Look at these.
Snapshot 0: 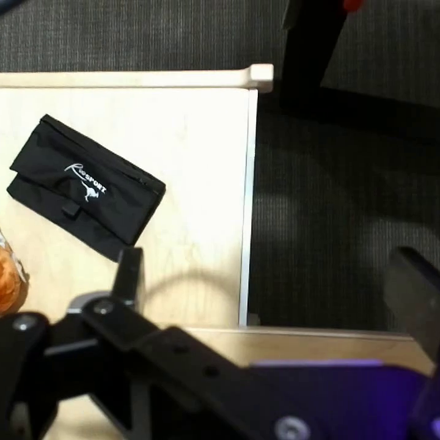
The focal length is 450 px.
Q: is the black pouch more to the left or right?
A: left
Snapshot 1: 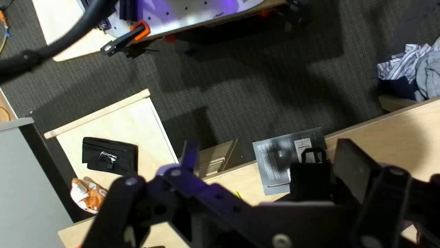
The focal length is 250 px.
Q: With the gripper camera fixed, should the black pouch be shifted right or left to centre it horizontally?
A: right
